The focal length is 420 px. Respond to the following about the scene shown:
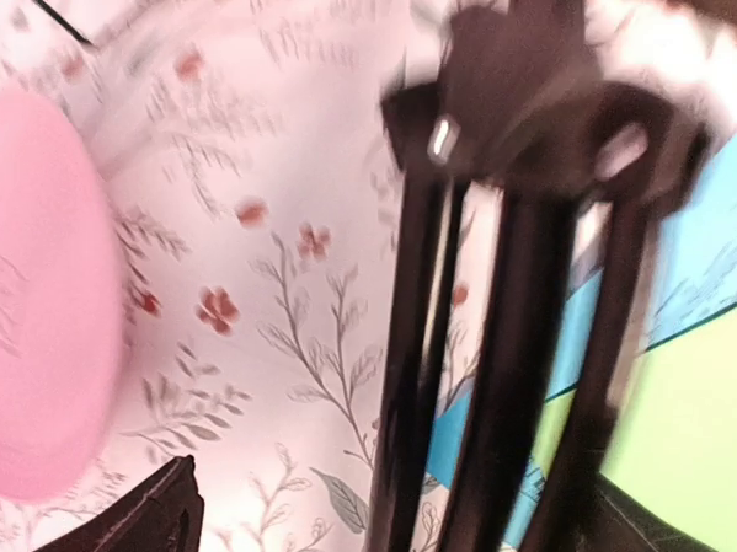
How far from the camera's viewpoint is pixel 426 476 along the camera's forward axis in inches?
5.80

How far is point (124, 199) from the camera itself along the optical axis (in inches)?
6.13

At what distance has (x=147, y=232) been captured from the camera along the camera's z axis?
0.155 m

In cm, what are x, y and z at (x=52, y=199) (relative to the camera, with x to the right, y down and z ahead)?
(-14.2, -3.4, 15.0)

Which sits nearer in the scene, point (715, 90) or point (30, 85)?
point (715, 90)

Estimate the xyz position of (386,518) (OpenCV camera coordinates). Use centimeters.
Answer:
(0.7, 9.3, 14.3)

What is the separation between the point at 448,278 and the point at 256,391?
3.28 inches

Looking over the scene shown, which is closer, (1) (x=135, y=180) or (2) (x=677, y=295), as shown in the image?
(2) (x=677, y=295)

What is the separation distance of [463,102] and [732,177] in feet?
0.367

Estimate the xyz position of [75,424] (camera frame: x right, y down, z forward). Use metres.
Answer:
(-0.140, 0.071, 0.159)

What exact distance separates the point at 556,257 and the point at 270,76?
0.419ft

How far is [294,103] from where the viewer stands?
0.494ft

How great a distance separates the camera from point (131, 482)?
157mm

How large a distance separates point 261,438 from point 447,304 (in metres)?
0.088

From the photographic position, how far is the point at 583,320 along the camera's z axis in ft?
0.460

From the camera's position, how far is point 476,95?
143mm

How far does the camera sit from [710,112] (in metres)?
0.138

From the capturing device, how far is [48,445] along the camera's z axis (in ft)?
0.526

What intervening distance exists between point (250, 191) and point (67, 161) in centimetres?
9.3

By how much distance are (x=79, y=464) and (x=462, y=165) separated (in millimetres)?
221
